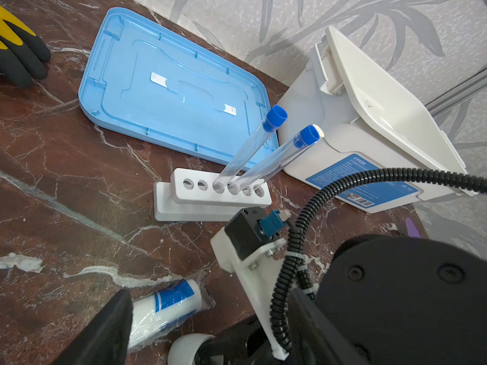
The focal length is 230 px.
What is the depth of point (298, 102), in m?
0.441
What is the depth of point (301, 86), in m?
0.448
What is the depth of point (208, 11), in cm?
51.1
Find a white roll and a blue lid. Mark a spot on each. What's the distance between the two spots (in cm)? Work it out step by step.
White roll: pixel (162, 310), depth ≈ 20.7 cm
Blue lid: pixel (276, 116), depth ≈ 19.5 cm
Gap in the image plane ≈ 18.9 cm
Depth gap = 20.7 - 19.5 = 1.2 cm
Straight-line distance = √(gap in the image plane² + depth gap²) = √(18.9² + 1.2²) = 18.9 cm
